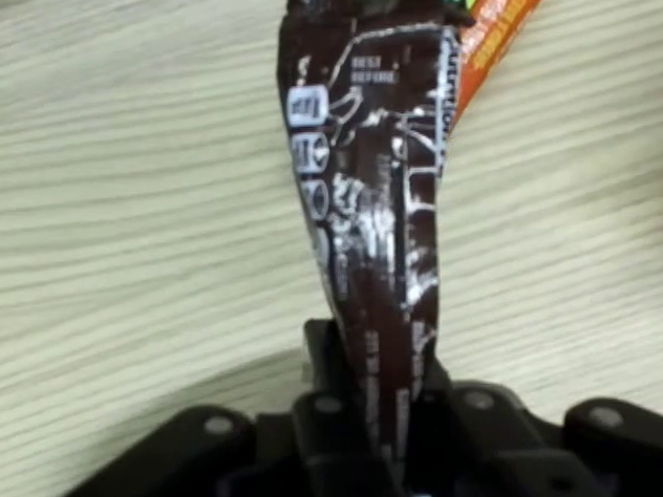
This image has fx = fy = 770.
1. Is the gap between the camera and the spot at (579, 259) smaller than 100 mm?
no
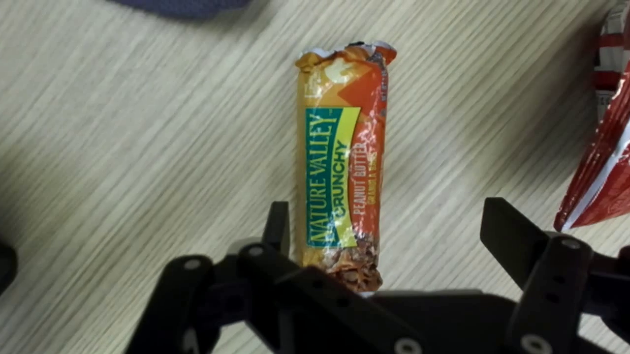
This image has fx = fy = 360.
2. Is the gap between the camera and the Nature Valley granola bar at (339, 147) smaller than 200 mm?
yes
